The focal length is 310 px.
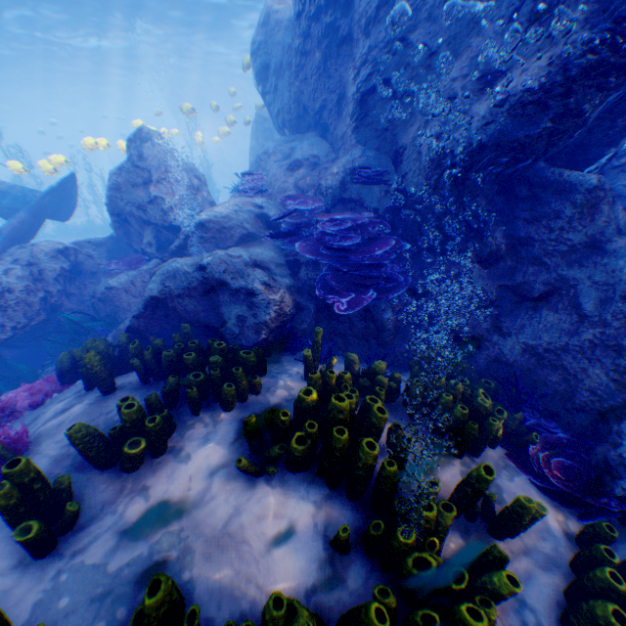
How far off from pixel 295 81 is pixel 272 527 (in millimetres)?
10432

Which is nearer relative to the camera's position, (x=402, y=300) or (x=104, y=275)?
(x=402, y=300)

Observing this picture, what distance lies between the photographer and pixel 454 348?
203 inches

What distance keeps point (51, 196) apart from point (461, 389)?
13.4 metres

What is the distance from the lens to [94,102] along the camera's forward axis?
4228 cm

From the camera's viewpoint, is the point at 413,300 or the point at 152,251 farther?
the point at 152,251

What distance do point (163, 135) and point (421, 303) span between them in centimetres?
1736

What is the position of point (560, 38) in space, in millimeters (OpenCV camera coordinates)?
(2691, -2977, 3396)

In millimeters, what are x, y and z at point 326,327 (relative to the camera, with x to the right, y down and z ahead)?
(244, 262, 5777)

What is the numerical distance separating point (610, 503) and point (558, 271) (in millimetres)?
2911

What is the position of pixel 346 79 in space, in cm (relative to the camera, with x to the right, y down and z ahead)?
(77, -534, 717)

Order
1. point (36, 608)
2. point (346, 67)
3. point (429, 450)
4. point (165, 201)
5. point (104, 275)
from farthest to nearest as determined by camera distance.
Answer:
1. point (104, 275)
2. point (165, 201)
3. point (346, 67)
4. point (429, 450)
5. point (36, 608)

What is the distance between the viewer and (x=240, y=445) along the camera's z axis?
3170 millimetres

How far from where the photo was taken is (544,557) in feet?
8.59

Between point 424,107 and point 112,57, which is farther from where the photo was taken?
point 112,57

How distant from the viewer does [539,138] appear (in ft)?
12.0

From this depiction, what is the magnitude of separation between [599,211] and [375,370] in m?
3.74

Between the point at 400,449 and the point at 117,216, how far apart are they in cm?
985

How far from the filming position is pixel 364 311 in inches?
211

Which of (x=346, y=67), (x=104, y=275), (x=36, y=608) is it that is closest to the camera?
(x=36, y=608)

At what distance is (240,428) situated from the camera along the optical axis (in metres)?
3.34

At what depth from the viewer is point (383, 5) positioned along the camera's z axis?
5719mm

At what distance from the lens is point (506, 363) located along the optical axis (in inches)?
182
